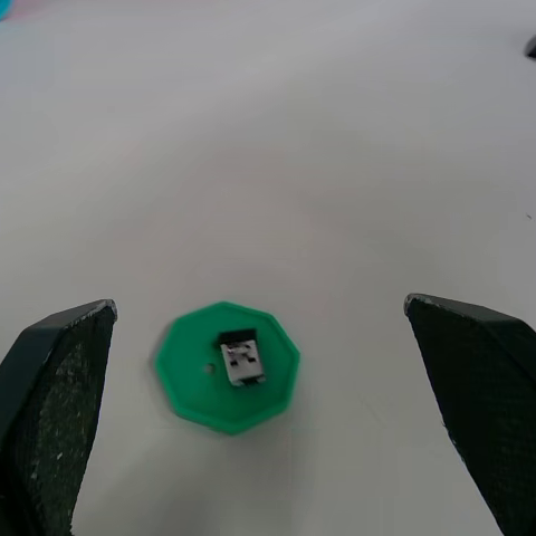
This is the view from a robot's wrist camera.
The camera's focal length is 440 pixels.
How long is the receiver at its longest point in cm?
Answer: 2.0 centimetres.
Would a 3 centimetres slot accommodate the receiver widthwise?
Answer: Yes.
